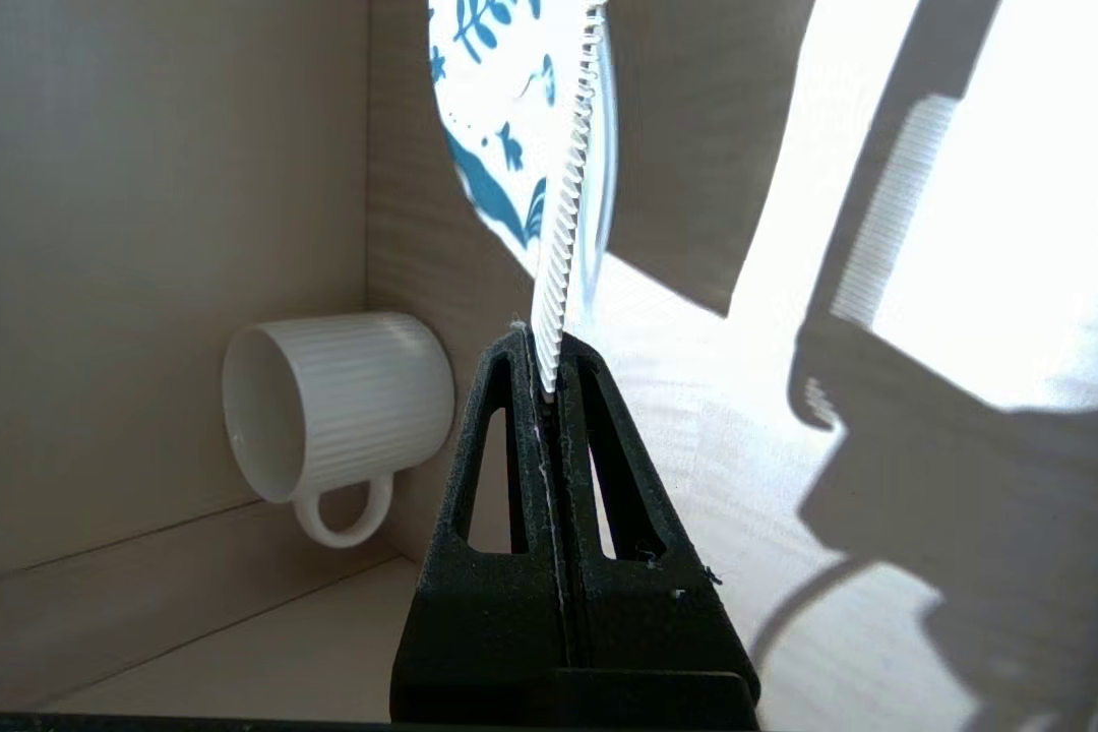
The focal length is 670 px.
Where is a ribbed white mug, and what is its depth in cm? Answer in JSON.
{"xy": [338, 406], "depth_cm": 31.4}
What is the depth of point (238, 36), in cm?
33.0
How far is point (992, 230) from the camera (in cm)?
19.6
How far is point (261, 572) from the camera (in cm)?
37.2
